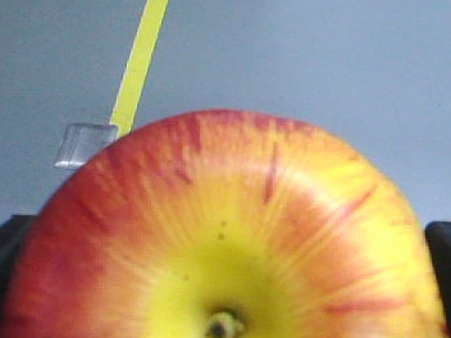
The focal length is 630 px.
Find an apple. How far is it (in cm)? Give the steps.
Location: (226, 277)
Endpoints: (13, 272), (432, 272)
Size in the image = 432 − 13 = 419 px
Physical size ≈ 6.6 cm
Distance from the camera = focal length × physical size / size in the image = 630 × 6.6 / 419 = 9.9 cm
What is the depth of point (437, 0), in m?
1.428
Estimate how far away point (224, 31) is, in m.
1.479
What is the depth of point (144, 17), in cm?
154.2
